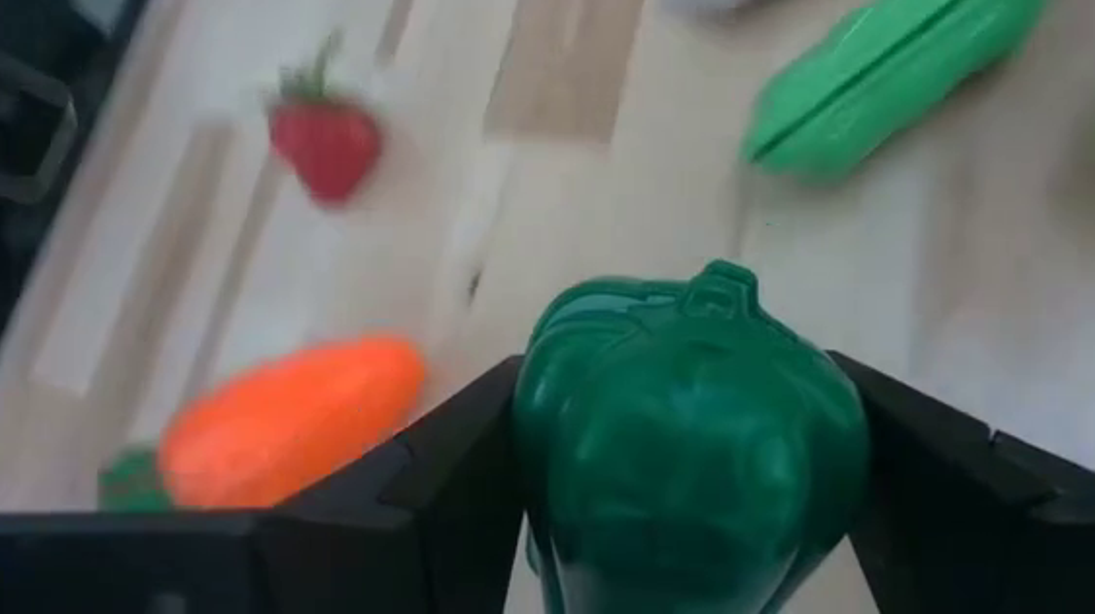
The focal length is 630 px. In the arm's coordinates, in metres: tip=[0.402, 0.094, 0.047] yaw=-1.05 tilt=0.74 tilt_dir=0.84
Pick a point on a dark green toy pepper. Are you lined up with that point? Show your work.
Dark green toy pepper: pixel (691, 440)
Spot straight below the gripper: (673, 375)
Error right in the image ~ 0.009 m
Error up in the image ~ -0.013 m
Image right, in the arm's axes = (cos(yaw), sin(yaw)) = (cos(-1.05), sin(-1.05)) = (0.498, -0.867)
Image up, in the arm's axes = (-sin(yaw), cos(yaw)) = (0.867, 0.498)
Move = error right * image right + error up * image up = 0.009 * (0.498, -0.867) + (-0.013) * (0.867, 0.498) = (-0.007, -0.014) m
Target = tip + move = (0.402, 0.094) + (-0.007, -0.014) = (0.395, 0.080) m
Distance to move = sqrt((-0.007)**2 + (-0.014)**2) = 0.016 m
Lined up (within 0.02 m)? 0.016 < 0.02, so yes
